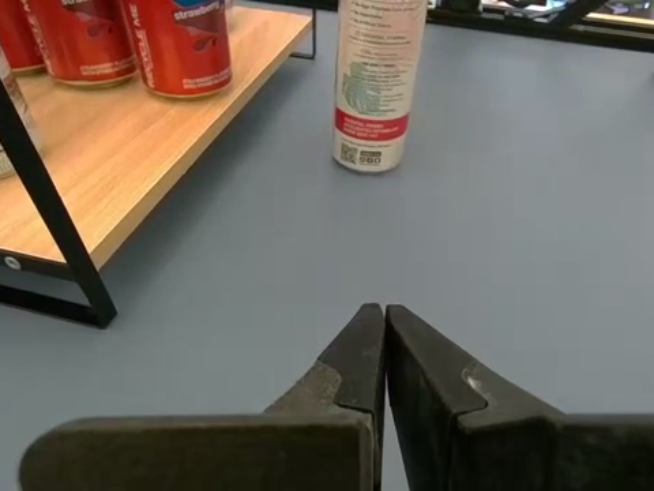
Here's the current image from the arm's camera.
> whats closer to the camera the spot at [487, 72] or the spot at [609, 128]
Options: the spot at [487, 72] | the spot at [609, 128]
the spot at [609, 128]
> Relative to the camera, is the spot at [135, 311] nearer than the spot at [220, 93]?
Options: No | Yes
Yes
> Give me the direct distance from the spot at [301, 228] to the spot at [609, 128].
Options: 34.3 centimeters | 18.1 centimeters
34.3 centimeters
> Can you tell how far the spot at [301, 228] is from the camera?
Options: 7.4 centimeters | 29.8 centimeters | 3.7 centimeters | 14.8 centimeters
29.8 centimeters
